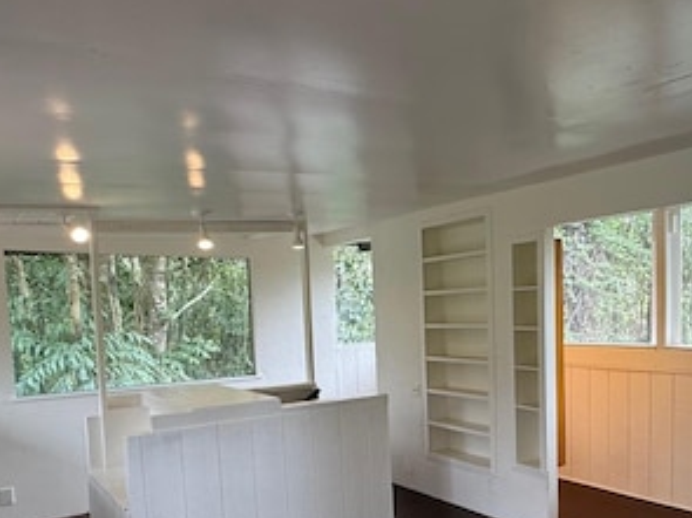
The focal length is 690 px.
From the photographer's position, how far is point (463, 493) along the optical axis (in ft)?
16.8

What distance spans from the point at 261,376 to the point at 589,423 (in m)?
3.09

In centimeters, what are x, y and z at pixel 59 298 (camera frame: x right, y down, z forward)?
(-221, 37, 599)

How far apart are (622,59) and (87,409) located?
5.11 meters

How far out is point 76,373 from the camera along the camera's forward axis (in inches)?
235

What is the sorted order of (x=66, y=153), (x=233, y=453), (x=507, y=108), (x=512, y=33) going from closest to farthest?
(x=512, y=33) < (x=507, y=108) < (x=66, y=153) < (x=233, y=453)

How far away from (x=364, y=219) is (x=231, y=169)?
225 centimetres

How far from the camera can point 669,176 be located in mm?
3566

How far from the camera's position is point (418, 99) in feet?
8.37

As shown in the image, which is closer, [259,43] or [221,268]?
[259,43]

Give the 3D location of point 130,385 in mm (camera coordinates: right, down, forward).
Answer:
(-1776, 1110, 6159)

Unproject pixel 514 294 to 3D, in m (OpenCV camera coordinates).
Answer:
(1.17, 0.25, 4.64)

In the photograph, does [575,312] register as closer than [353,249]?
Yes

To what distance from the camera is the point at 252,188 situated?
4.44 metres

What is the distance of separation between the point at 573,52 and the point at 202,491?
10.4 feet

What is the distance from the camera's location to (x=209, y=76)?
232cm

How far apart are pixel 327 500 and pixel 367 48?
129 inches

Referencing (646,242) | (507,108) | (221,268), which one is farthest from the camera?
(221,268)

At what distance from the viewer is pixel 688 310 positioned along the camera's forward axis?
4.88 meters

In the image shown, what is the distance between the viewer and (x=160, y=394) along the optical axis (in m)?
5.05

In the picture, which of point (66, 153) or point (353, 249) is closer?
point (66, 153)

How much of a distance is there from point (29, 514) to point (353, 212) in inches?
135

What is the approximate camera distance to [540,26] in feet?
6.13
